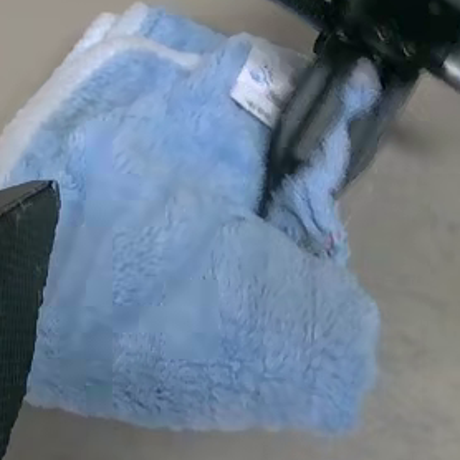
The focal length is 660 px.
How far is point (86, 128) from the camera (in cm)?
18.6
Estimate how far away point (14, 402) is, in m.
0.08
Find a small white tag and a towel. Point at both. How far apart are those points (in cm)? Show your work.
Small white tag: at (260, 90), depth ≈ 20.8 cm
Towel: at (194, 313), depth ≈ 15.2 cm
Gap in the image plane ≈ 6.0 cm
Depth gap = 20.8 - 15.2 = 5.6 cm
Distance = sqrt(gap in the image plane^2 + depth gap^2) = sqrt(6.0^2 + 5.6^2) = 8.2 cm
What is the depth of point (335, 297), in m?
0.16
